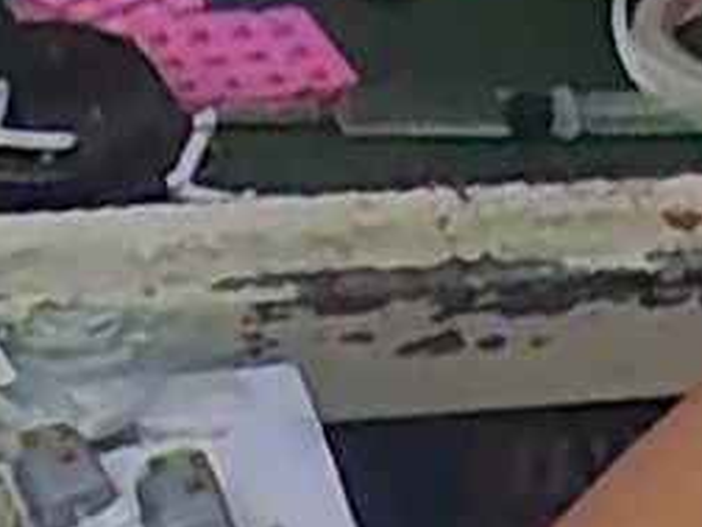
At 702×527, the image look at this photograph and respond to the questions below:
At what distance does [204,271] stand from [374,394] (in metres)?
0.061

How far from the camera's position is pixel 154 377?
50.6 centimetres

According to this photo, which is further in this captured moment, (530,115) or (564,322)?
(530,115)

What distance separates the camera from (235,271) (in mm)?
526

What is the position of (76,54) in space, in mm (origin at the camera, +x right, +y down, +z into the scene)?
(-82, -63, 598)

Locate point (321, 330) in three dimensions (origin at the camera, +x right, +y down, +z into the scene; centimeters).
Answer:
(-0.8, 1.8, 53.4)

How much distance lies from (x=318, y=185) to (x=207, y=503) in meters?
0.148

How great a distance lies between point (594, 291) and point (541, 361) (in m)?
0.026

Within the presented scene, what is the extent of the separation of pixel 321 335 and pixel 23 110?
0.111 metres

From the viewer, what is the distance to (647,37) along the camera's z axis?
66.7cm

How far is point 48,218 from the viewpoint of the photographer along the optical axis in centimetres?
54.2

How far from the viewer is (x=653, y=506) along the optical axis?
354 mm

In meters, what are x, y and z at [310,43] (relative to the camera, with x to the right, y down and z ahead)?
(-0.013, -0.070, 0.643)

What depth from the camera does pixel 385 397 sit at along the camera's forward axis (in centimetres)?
55.2

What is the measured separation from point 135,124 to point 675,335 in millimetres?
163

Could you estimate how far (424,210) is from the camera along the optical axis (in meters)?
0.562

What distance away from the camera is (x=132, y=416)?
490mm

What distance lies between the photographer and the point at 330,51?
2.088 ft
